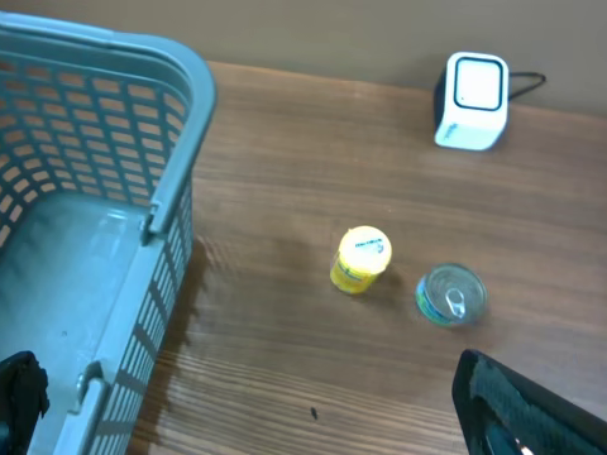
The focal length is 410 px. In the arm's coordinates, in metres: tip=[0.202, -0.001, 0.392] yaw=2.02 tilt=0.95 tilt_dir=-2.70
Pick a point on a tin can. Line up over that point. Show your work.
Tin can: pixel (363, 257)
Spot straight below the gripper: (244, 433)
Error right in the picture ~ 0.131 m
Error up in the picture ~ 0.175 m
Picture right, in the arm's axes = (cos(yaw), sin(yaw)) = (cos(2.02), sin(2.02)) = (-0.434, 0.901)
Picture up, in the arm's axes = (-sin(yaw), cos(yaw)) = (-0.901, -0.434)
Move = error right * picture right + error up * picture up = 0.131 * (-0.434, 0.901) + 0.175 * (-0.901, -0.434) = (-0.215, 0.042) m
Target = tip + move = (0.202, -0.001) + (-0.215, 0.042) = (-0.013, 0.041) m
Distance to move = sqrt((-0.215)**2 + 0.042**2) = 0.219 m
Lined up to begin with (within 0.02 m)? 0.219 >= 0.02, so no
